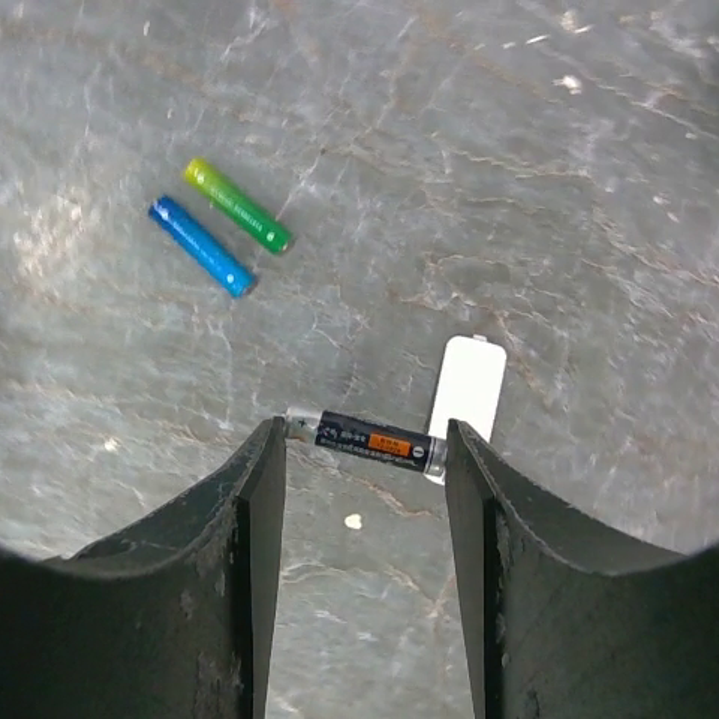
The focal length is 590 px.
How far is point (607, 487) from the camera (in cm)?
26.8
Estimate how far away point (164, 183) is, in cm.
21.0
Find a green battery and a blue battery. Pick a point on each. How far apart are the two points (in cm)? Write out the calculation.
Green battery: pixel (202, 176), depth ≈ 20.3 cm
Blue battery: pixel (199, 243), depth ≈ 20.6 cm
Difference in the image plane ≈ 2.3 cm
Depth difference = 20.6 - 20.3 = 0.3 cm
Straight-line distance = sqrt(difference in the image plane^2 + depth difference^2) = sqrt(2.3^2 + 0.3^2) = 2.3 cm
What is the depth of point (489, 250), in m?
0.243
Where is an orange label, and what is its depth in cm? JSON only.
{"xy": [379, 442], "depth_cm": 14.5}
